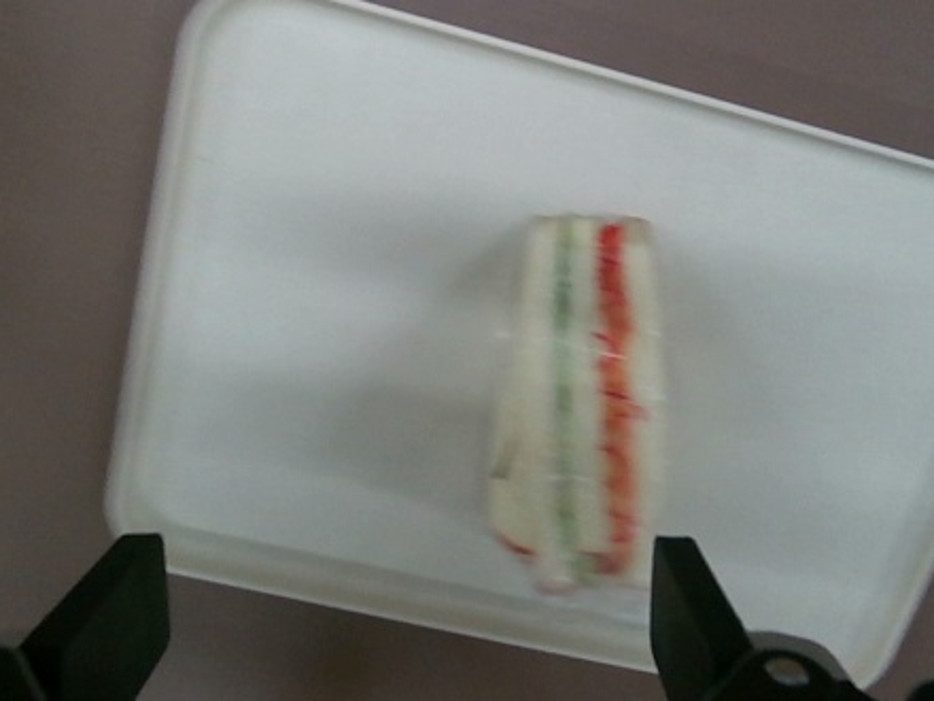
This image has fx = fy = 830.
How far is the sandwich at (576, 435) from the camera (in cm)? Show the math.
Physical span ~ 14.6 cm
Edges: (566, 590), (592, 217)
Apparent span = sqrt((592 - 566)**2 + (590 - 217)**2) = 374 px
Depth = focal length * physical span / apparent span = 830 * 14.6 / 374 = 32.4 cm
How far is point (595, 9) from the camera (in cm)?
32.6
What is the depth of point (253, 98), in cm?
33.1
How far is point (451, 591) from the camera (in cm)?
39.3
